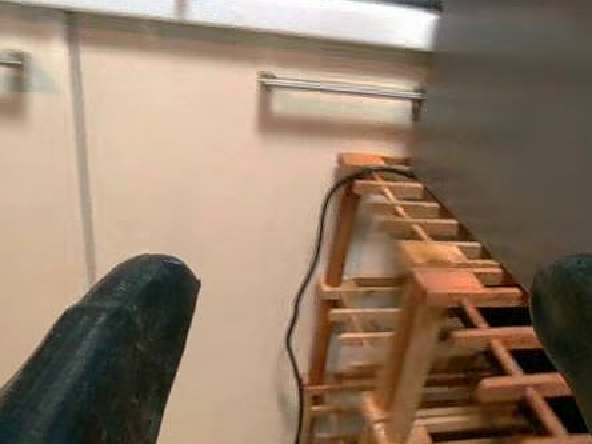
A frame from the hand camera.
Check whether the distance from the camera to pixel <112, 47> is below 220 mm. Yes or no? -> no
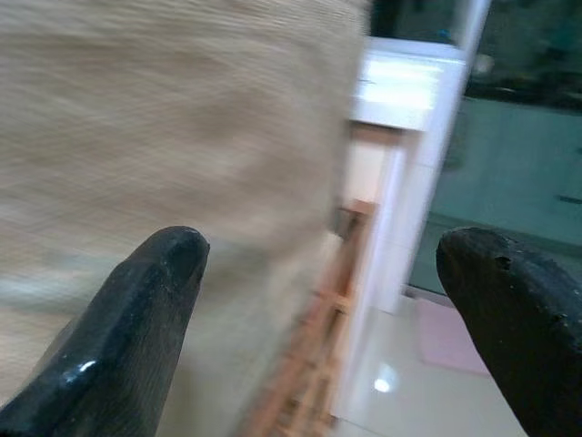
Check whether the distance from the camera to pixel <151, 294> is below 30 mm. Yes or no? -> no
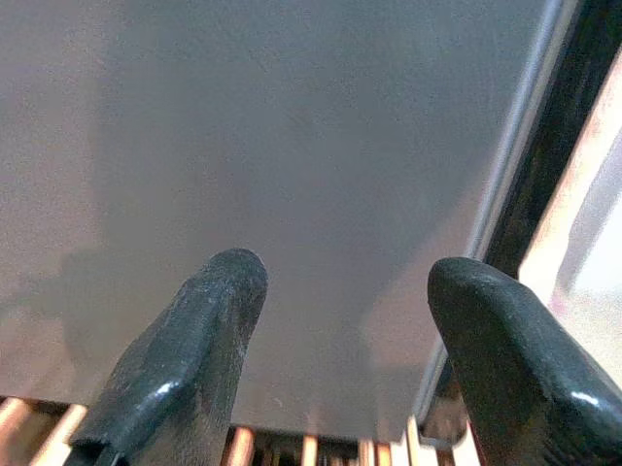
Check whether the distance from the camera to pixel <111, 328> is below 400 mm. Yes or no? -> yes
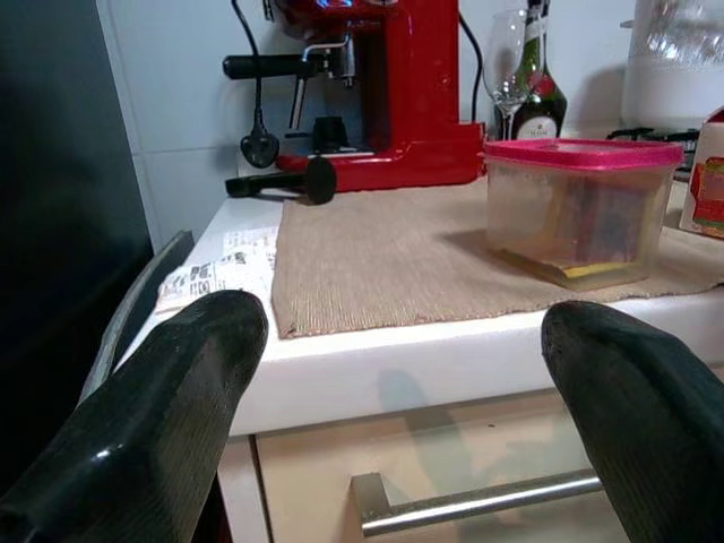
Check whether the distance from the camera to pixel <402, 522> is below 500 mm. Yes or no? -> yes
